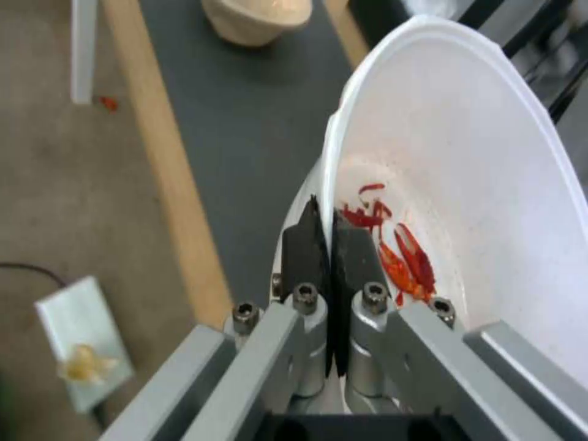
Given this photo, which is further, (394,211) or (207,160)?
(207,160)

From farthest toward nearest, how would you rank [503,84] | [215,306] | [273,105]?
[273,105] > [215,306] > [503,84]

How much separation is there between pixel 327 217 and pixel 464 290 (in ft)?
0.543

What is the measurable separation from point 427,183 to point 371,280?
155 mm

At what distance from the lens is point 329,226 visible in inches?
4.91

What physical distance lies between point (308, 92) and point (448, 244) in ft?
0.954

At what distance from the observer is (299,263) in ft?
0.354

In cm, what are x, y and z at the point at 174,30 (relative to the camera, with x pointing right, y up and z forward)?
(-15.9, 18.7, 39.0)

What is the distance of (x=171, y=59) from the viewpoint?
14.78 inches

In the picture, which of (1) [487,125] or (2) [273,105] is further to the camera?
(2) [273,105]

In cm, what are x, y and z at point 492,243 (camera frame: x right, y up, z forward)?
(14.9, -1.3, 22.2)

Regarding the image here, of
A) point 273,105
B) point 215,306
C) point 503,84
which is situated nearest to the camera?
point 503,84

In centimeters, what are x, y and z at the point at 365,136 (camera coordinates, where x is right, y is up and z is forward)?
(4.8, 4.2, 20.2)

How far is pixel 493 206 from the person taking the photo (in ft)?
0.722

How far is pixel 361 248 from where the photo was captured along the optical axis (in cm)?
11.3

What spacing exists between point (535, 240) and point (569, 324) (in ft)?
0.149

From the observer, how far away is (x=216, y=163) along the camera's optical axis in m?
0.355

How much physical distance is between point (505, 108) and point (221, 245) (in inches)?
10.53

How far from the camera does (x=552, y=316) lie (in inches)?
7.99

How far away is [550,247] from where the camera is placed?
203 mm

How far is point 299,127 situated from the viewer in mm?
425

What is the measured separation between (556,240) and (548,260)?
11 mm

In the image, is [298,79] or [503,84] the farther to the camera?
[298,79]
